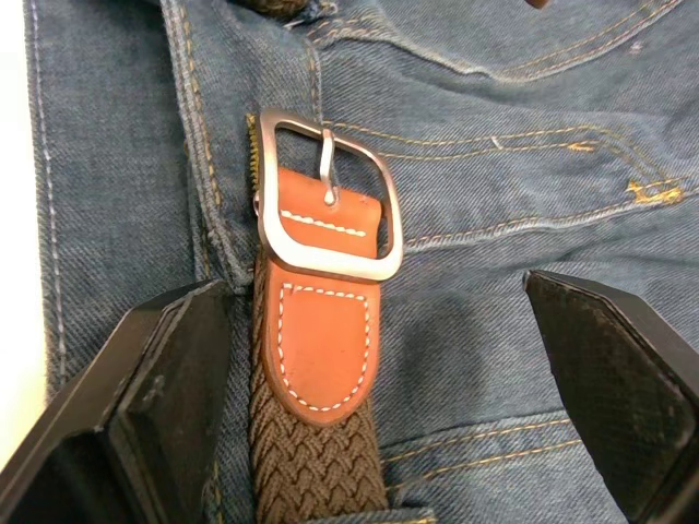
distance camera the buckle seen at (328,195)
(Unit: cm) Answer in a sentence.
That's 10.5 cm.
The point at (62,274) — depth? (Unit: cm) Tell me briefly.
Depth: 9.1 cm.
Please tell me the depth of the point at (584,223) as seen from the camera. (Unit: cm) Tell me briefly.
Close to 14.7 cm.
Please tell me the depth of the point at (374,249) as seen from the camera. (Unit: cm) Tell me briefly.
Somewhere near 11.1 cm.
Which has the lower depth value, the point at (612,370) or the point at (36,308)? Answer in a sentence.
It's the point at (612,370).
the depth at the point at (464,455)? (Unit: cm) Tell me briefly.
10.5 cm or so.
Is the point at (279,239) out past 5 cm from the camera? (yes/no)
Yes.
